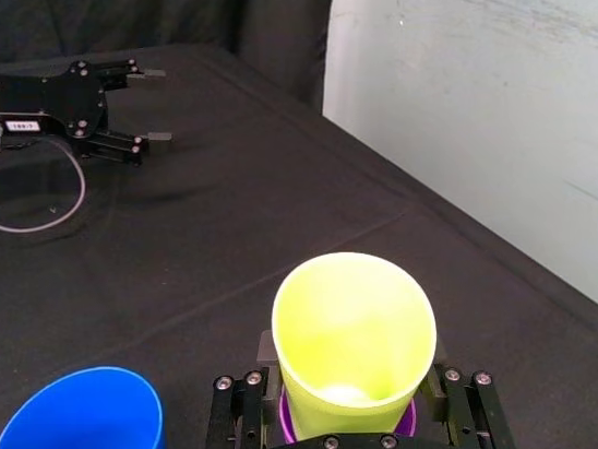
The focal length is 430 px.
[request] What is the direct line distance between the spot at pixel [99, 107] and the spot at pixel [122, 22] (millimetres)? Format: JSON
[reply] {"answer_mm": 469}
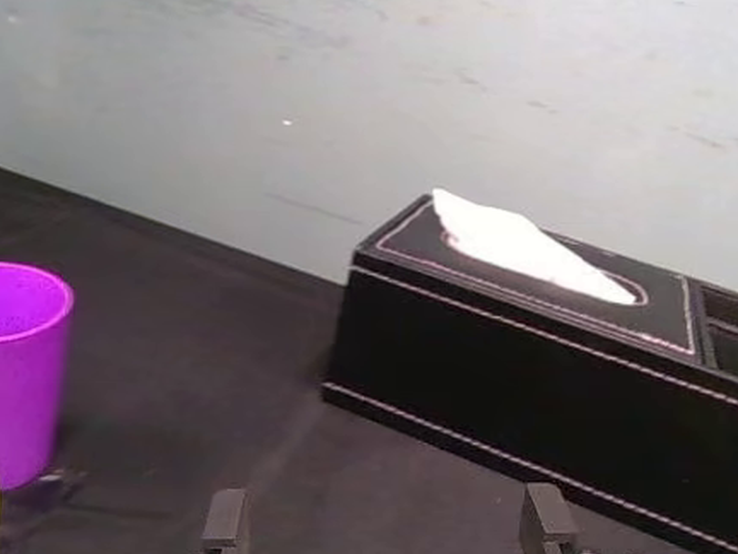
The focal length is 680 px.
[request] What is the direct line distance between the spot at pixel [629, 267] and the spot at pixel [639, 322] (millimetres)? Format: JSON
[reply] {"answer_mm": 81}
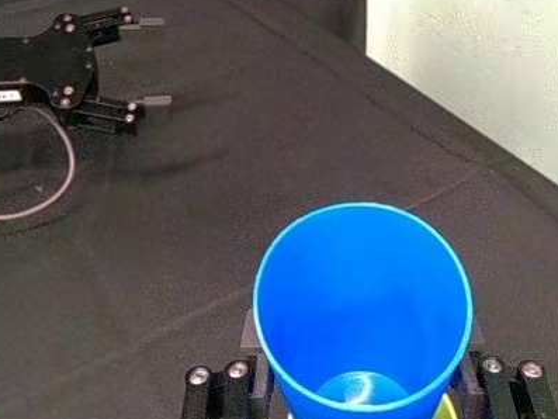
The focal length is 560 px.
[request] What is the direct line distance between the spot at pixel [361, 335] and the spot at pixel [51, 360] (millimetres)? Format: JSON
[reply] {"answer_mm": 222}
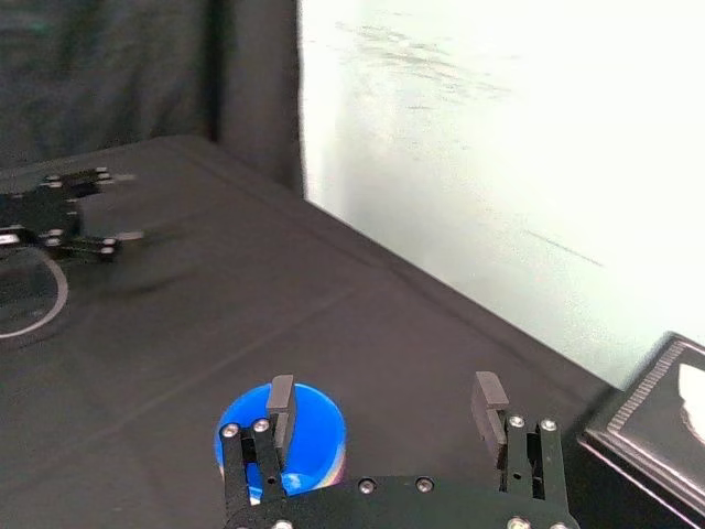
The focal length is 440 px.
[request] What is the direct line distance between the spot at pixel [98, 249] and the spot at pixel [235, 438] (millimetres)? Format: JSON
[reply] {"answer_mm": 301}
